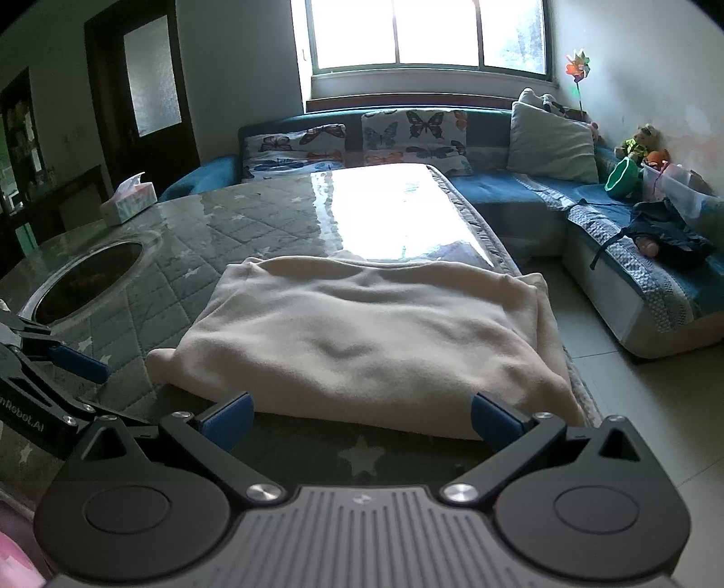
Could you estimate how far pixel <464, 105> is from the camera? 2.00 m, roughly.
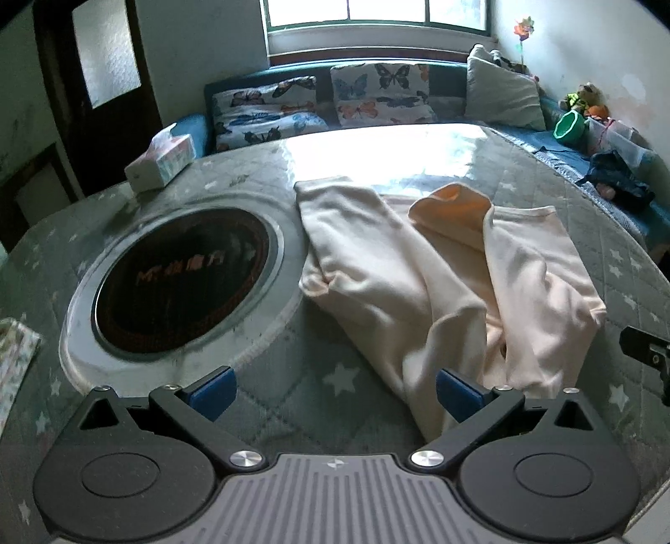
Could you estimate how far pixel <417, 149> is from the camera? 0.47 m, roughly.
